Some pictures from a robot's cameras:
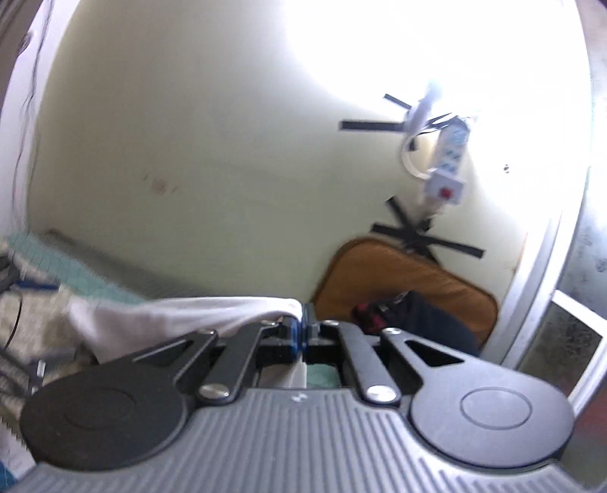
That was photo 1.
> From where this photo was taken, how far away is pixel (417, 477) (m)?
0.036
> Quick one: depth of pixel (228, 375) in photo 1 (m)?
0.065
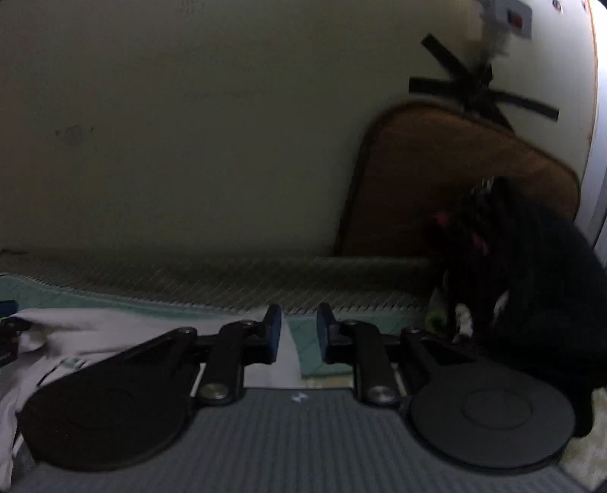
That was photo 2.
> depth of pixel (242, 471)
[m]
0.039
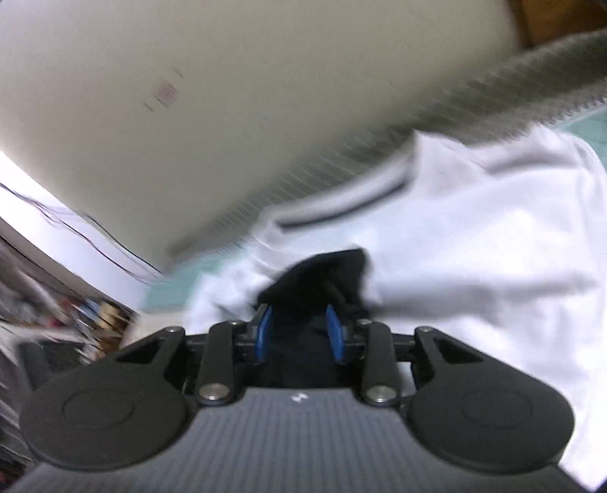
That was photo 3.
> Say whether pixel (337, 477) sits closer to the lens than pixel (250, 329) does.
yes
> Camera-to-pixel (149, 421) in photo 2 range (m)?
0.046
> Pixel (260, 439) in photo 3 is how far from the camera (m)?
0.046
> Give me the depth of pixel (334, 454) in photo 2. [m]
0.043
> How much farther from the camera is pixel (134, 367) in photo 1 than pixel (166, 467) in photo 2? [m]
0.026
